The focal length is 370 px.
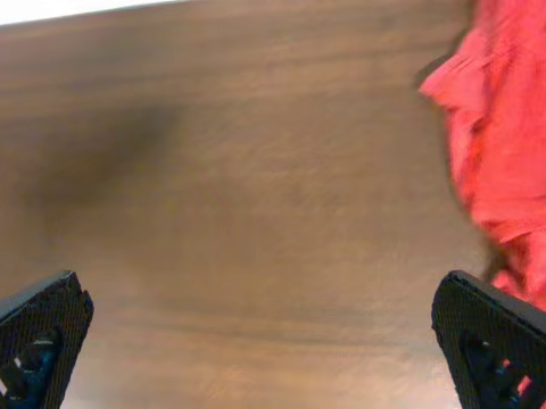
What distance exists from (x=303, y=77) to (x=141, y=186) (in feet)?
0.73

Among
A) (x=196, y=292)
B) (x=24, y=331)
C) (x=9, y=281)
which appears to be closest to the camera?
(x=24, y=331)

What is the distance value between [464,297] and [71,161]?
0.46 meters

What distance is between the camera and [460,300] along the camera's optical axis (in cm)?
9.5

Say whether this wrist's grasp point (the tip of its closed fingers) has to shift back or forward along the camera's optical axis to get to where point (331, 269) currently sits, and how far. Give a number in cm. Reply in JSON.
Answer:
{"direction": "forward", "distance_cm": 26.9}

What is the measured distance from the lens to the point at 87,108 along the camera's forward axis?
45.2cm

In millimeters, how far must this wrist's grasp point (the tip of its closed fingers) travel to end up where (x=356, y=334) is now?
279

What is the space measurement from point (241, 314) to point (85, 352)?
0.563 ft

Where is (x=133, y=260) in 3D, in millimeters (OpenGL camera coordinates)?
(-151, -61, -395)

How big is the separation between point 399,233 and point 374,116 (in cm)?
12.7

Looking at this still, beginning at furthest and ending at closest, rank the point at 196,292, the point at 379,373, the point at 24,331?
the point at 196,292 > the point at 379,373 > the point at 24,331

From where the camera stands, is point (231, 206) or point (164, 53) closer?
point (231, 206)

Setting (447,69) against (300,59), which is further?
(300,59)

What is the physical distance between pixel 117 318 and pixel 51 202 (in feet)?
0.54

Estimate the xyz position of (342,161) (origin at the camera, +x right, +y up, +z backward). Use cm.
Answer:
(7.3, 4.5, -38.9)

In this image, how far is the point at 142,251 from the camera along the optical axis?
1.300 feet

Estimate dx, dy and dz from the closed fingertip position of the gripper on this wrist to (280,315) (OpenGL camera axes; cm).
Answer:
(1.1, -7.3, -26.5)

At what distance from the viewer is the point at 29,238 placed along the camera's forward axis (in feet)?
1.38

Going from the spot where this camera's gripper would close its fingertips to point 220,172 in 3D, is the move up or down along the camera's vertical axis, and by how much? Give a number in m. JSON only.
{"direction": "up", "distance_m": 0.070}

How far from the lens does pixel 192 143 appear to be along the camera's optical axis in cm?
41.9

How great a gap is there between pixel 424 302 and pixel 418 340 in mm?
34

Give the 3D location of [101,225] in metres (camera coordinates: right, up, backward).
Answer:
(-0.194, -0.024, -0.410)

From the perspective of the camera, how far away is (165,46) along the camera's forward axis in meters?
0.46

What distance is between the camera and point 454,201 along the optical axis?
0.36 meters

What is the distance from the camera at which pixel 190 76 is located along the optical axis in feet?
1.45

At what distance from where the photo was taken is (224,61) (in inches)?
17.29

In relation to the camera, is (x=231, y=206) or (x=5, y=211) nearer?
(x=231, y=206)
